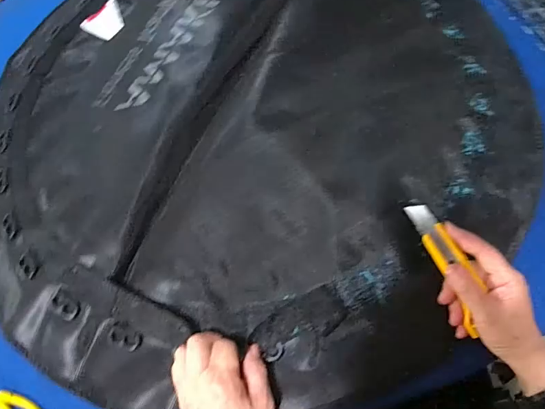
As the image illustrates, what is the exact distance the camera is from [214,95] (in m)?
0.567

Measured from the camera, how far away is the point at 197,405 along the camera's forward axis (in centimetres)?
36.1

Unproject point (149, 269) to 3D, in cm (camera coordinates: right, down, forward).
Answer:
(-14.1, 7.3, 46.3)

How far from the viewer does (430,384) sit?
41.1 centimetres

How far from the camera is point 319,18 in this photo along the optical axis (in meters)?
0.611

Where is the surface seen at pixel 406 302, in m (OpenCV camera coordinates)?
(0.146, 0.106, 0.437)

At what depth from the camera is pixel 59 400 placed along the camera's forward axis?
0.406 metres

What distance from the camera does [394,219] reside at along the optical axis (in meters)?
0.479

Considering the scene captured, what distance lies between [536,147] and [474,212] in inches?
5.82

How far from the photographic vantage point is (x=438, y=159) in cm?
50.9

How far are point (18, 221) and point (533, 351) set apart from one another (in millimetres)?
636

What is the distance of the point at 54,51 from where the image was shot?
2.077ft

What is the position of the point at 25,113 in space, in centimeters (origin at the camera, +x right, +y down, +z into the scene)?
(-39.1, -15.1, 57.9)

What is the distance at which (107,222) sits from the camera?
485mm

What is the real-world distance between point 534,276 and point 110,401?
0.521 metres

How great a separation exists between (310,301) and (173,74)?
36.5 cm
